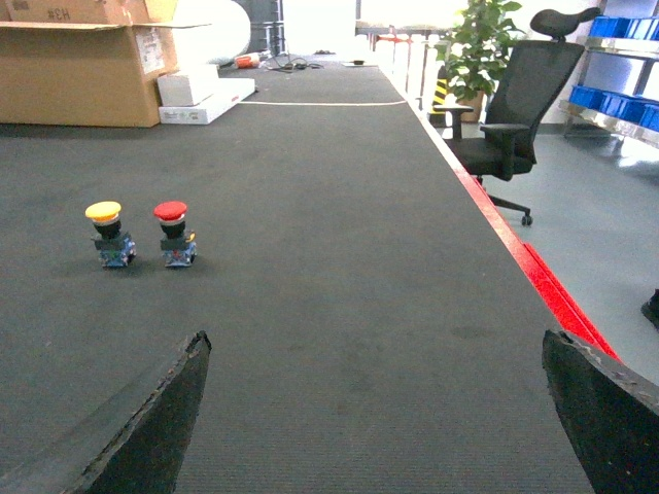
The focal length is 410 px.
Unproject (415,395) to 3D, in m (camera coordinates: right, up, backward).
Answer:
(0.068, -0.120, -0.356)

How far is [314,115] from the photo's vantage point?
1265 millimetres

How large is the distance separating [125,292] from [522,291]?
0.467 m

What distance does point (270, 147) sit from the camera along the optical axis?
38.69 inches

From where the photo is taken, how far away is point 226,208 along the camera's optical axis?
692 millimetres

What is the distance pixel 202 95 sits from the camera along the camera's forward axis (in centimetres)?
119.2

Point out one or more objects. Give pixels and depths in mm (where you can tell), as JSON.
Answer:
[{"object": "office chair", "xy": [515, 114]}, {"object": "red edge strip", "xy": [535, 272], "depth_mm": 535}]

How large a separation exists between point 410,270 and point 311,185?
326 millimetres

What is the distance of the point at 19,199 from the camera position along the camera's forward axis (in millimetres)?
718

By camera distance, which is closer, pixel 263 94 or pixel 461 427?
pixel 461 427

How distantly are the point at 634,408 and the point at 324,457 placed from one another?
10.72 inches

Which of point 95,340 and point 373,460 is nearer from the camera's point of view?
point 373,460

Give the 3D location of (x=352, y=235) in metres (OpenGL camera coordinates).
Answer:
(0.024, 0.033, -0.615)

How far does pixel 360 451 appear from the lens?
312mm

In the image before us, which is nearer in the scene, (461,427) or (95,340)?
(461,427)

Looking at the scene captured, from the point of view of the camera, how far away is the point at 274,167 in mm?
872

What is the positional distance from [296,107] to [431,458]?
4.082ft

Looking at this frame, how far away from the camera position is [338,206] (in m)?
0.703
